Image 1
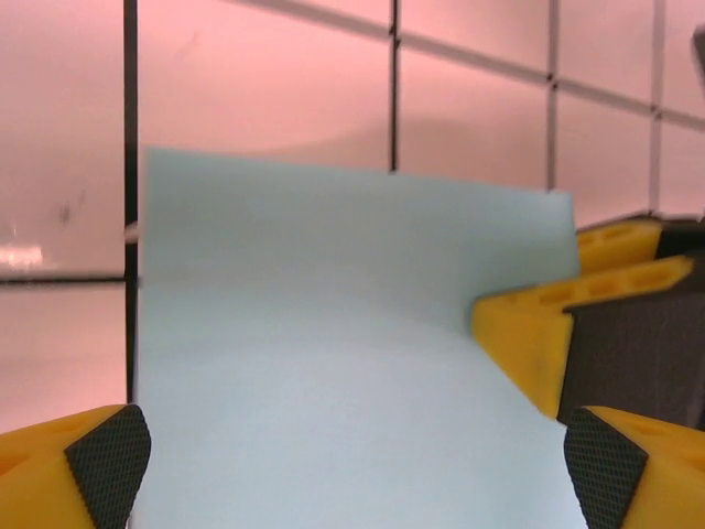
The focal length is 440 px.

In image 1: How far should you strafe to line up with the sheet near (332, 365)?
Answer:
Left 0.9 cm.
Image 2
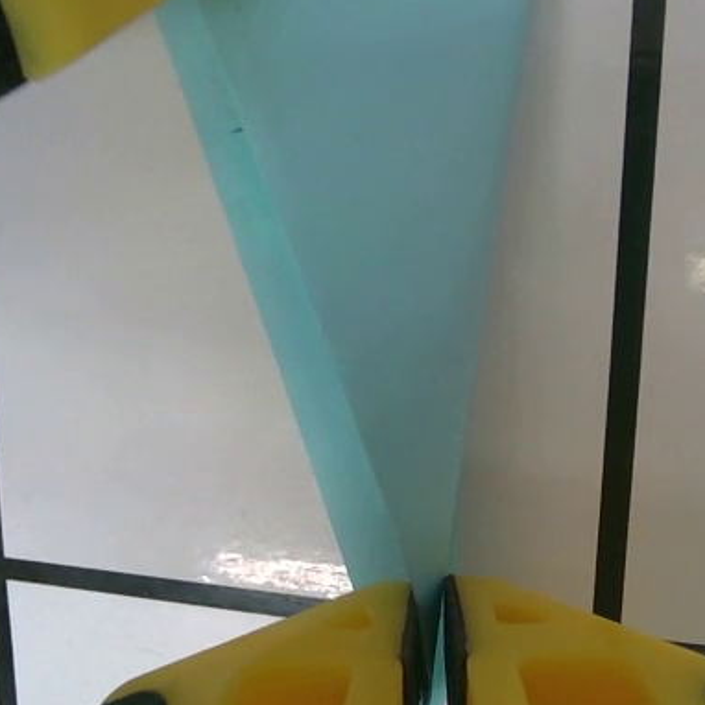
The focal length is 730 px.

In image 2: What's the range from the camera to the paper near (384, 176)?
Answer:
Approximately 9.3 cm.
